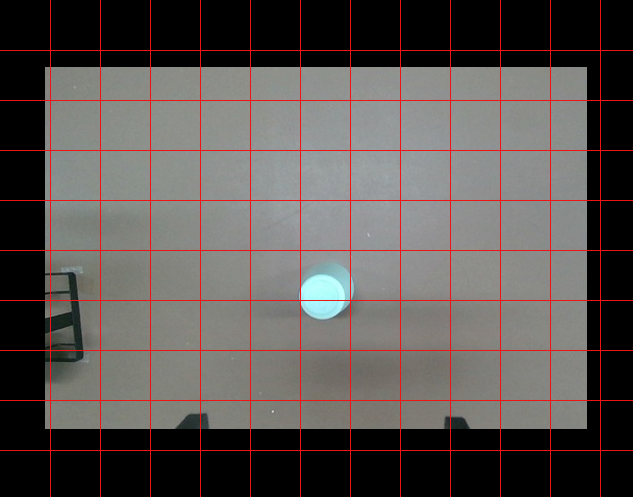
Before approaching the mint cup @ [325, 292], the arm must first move 2.4 centimetres to the left and 0.8 centimetres up.
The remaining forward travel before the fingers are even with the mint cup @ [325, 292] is 33.0 centimetres.
